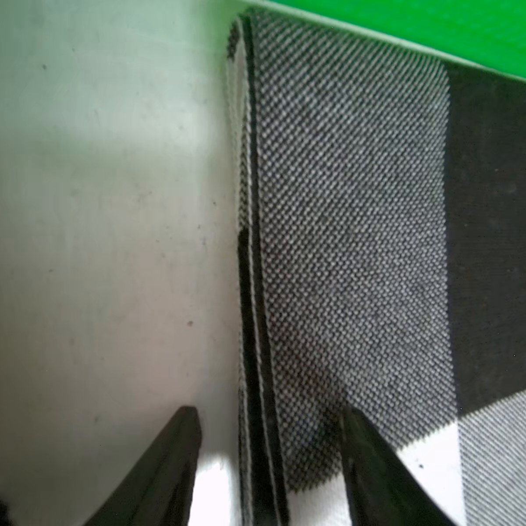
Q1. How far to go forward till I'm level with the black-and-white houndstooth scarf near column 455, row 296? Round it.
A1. 3 cm

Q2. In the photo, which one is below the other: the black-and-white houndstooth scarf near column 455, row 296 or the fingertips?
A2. the fingertips

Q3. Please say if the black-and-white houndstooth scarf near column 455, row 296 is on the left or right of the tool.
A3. right

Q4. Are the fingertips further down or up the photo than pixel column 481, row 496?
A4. up

